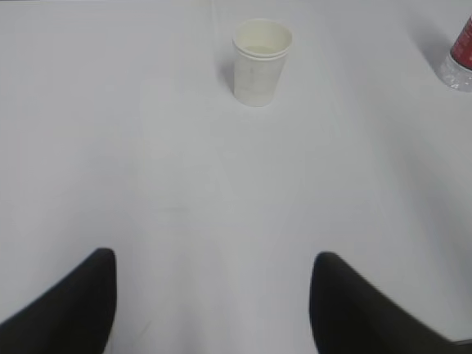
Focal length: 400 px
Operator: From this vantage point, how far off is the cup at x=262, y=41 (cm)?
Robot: approximately 49.8cm
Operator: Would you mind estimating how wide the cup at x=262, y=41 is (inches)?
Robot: approximately 2.2in
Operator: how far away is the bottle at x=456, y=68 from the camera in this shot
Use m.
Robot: approximately 0.524m
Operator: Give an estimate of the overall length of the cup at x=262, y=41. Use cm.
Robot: approximately 10.1cm
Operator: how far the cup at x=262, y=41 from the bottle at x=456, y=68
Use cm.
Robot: approximately 25.7cm
